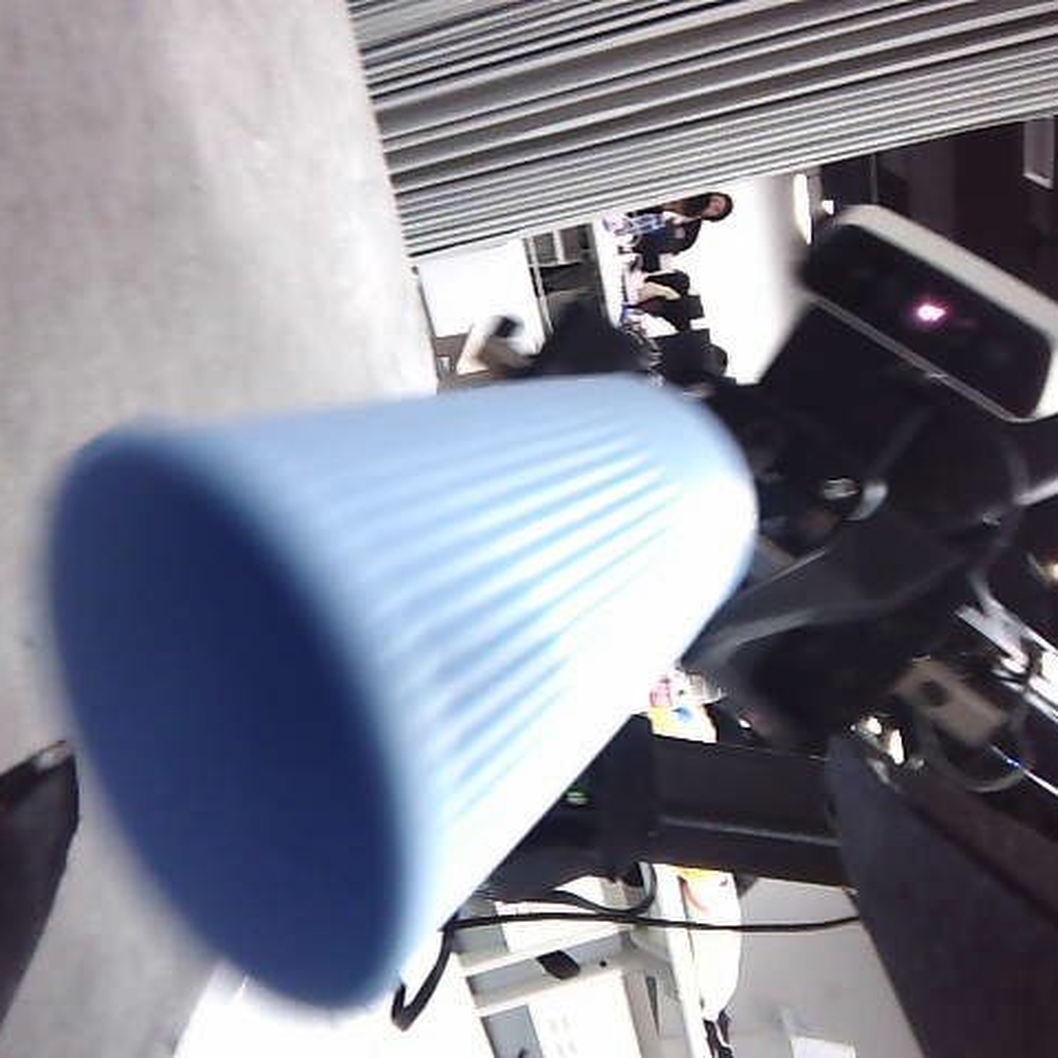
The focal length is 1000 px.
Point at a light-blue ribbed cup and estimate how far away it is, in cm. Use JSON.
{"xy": [355, 633], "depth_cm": 9.3}
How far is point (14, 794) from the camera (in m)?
0.108
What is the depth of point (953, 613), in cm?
26.7
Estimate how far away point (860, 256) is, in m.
0.261
